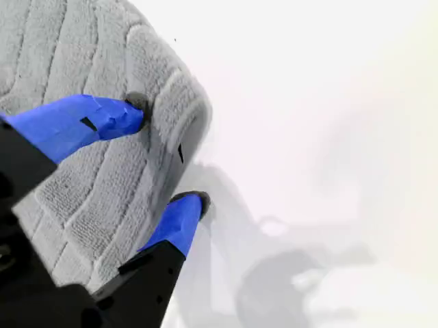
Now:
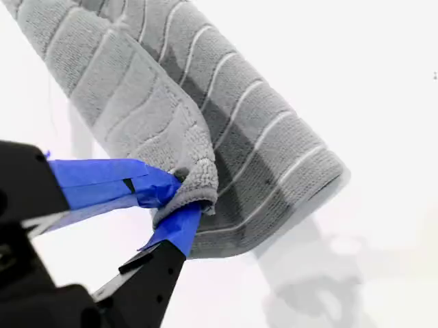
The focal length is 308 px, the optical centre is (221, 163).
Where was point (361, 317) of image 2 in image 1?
out of view
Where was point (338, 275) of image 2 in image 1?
out of view
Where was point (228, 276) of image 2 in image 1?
out of view
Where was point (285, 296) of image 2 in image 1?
out of view
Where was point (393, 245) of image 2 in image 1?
out of view
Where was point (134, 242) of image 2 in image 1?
out of view
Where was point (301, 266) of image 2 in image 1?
out of view
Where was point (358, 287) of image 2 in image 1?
out of view
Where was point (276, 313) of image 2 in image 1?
out of view
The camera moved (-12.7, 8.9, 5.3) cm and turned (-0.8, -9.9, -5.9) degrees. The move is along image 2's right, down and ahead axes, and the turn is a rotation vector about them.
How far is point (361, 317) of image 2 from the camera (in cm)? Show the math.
Same point in image 1: out of view, so can't triangulate
Depth by eye ≈ 17.6 cm
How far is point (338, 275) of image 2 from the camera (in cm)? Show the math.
Same point in image 1: out of view, so can't triangulate
Depth by eye ≈ 18.3 cm
